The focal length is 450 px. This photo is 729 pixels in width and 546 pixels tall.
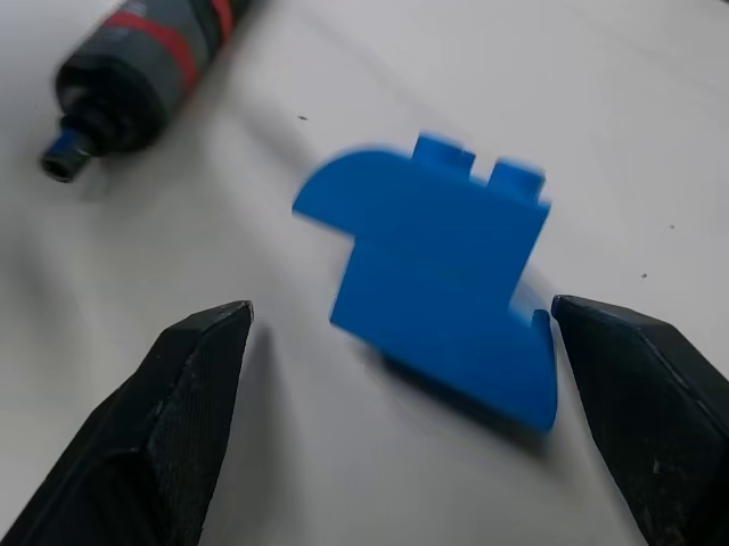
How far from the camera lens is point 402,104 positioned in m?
0.169

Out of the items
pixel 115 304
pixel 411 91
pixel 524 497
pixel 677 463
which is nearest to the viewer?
pixel 677 463

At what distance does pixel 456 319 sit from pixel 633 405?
0.108 ft

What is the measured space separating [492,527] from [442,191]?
66 millimetres

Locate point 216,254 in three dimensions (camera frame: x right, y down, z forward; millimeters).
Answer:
(-42, -5, 127)

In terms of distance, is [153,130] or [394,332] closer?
[394,332]

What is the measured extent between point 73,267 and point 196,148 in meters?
0.057

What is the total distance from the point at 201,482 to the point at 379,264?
5.1cm

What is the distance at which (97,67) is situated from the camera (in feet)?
0.433

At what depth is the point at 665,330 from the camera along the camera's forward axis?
0.072 m

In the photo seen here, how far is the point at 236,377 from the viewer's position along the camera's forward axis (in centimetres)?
9.3

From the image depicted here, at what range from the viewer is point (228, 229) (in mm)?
133

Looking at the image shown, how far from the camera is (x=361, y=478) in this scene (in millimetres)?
92

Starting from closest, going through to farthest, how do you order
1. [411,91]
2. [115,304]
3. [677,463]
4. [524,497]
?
1. [677,463]
2. [524,497]
3. [115,304]
4. [411,91]

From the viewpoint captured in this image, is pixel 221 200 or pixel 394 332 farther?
pixel 221 200

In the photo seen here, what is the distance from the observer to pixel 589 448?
93 mm

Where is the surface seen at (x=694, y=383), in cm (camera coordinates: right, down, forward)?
(4.5, 1.6, 6.1)

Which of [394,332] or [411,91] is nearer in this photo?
[394,332]

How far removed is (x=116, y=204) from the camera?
0.140m

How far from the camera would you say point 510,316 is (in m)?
0.086

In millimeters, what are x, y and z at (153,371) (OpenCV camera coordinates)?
(-31, 15, 65)

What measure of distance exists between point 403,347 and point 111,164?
0.404 feet
